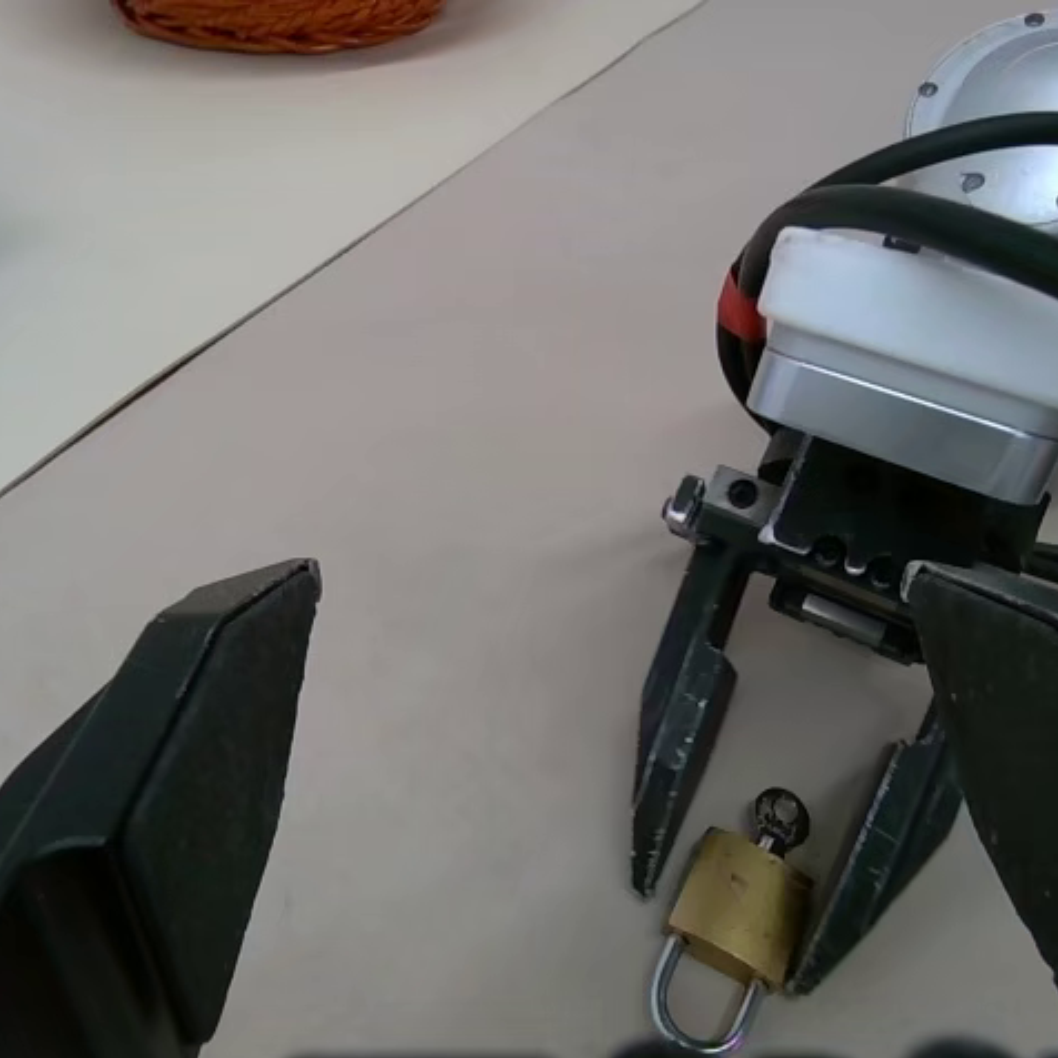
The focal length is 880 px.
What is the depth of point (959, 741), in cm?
9.2
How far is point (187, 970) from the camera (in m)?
0.066
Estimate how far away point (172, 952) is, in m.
0.064
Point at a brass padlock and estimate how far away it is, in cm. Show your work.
Position in the image: (741, 910)
Endpoints: (677, 898), (796, 940)
Size in the image = sqrt((796 - 677)^2 + (940 - 898)^2) = 126 px
Physical size: about 2.4 cm
Distance = focal length * physical size / size in the image = 880 * 2.4 / 126 = 16.8 cm
